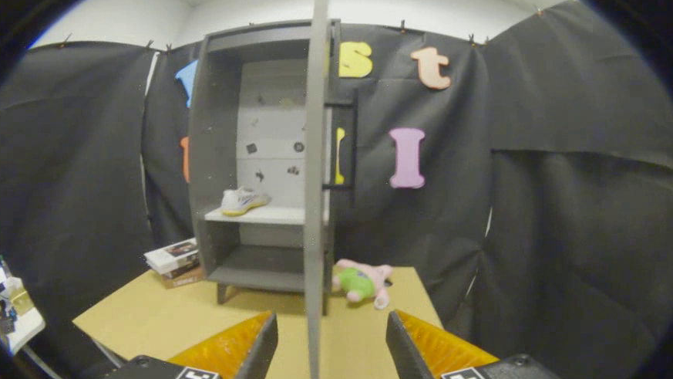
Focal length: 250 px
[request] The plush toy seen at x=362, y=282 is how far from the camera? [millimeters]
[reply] The camera is 753 millimeters from the plush toy seen at x=362, y=282.
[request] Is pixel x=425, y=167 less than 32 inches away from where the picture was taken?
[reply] no
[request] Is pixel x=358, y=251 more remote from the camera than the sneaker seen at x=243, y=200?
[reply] yes
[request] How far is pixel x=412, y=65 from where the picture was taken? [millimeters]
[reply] 1037 millimeters or so.
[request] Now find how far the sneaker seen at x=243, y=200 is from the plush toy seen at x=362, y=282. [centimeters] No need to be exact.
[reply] approx 47 centimeters
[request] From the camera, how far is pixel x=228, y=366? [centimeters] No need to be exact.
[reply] I'd say 7 centimeters.
